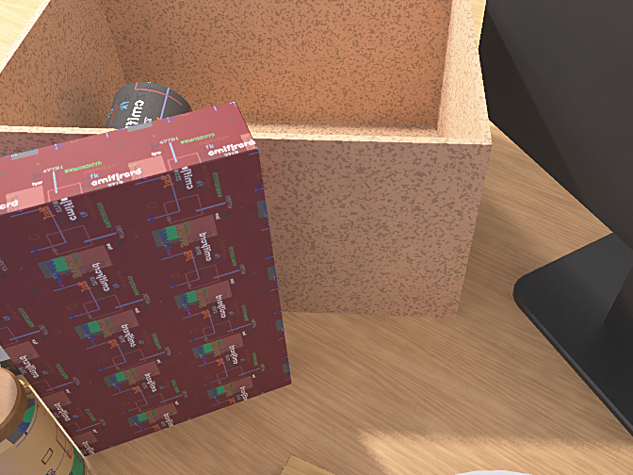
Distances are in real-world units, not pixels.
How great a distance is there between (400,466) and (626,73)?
1.203 feet

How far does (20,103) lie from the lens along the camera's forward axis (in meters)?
0.577

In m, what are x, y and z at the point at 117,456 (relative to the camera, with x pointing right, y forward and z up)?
(-0.167, 0.553, -0.184)

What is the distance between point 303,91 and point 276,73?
0.132ft

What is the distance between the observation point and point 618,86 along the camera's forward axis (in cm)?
51.9

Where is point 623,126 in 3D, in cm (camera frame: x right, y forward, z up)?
(25.5, 53.0, 9.2)

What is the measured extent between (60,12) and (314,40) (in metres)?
0.266

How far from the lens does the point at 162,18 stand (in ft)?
2.434

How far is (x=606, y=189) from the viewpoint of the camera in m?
0.575

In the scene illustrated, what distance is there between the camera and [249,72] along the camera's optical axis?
0.786 meters

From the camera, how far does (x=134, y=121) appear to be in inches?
25.83

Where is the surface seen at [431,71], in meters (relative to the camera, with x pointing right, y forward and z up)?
(0.136, 0.762, 0.196)

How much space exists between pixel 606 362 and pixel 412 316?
181 millimetres

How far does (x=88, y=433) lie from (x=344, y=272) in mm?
250

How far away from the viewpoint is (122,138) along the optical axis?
39.2 cm

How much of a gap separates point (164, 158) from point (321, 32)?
415 mm

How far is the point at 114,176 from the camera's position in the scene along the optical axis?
0.370 meters

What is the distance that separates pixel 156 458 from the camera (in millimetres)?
550
